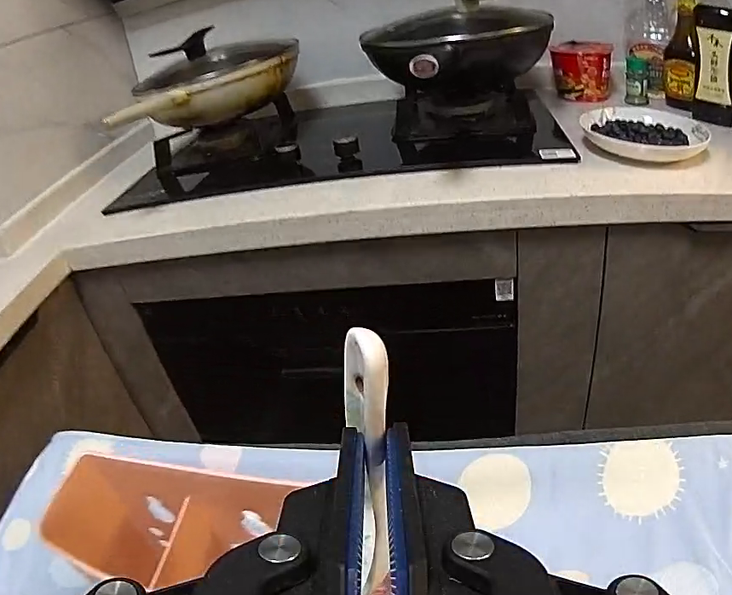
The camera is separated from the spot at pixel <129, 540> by 0.255 m.
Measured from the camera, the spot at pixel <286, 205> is 0.694 m away.
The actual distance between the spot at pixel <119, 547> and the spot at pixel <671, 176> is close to 0.714 m.
